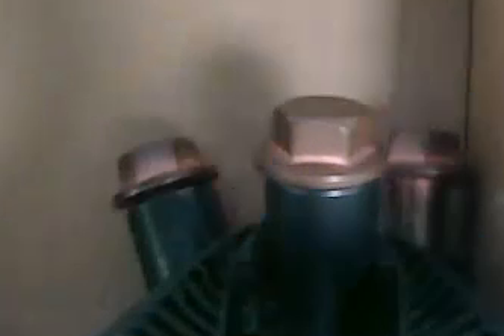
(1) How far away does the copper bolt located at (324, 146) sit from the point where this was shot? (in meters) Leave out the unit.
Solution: 0.105
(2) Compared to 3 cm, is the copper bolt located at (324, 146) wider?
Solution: no
